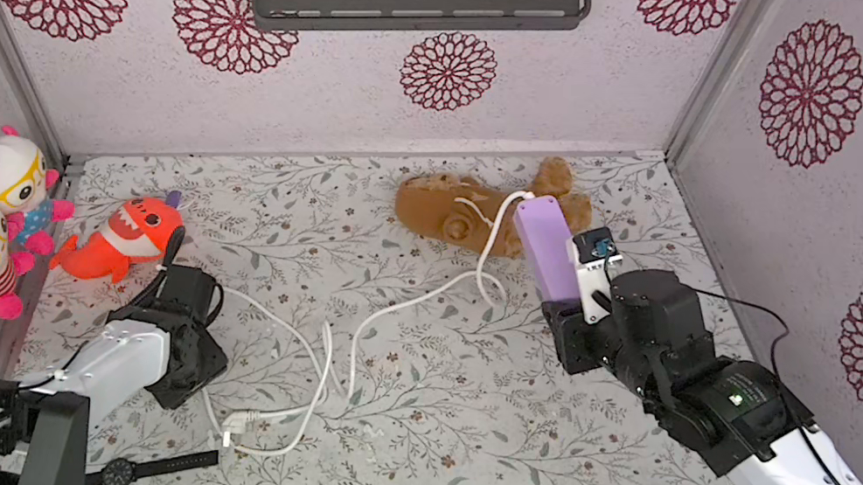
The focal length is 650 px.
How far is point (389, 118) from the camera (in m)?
1.230
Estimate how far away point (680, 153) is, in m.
1.250
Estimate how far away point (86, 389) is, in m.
0.514
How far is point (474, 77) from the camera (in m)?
1.164
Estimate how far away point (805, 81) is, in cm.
94.4
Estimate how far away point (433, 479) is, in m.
0.865
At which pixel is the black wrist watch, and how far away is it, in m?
(117, 474), 0.861 m
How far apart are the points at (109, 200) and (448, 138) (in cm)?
64.7
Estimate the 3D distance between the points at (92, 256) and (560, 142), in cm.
88.9
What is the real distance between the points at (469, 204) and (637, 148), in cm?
45.8
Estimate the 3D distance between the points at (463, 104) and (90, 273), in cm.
71.8
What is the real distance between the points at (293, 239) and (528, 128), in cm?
50.4
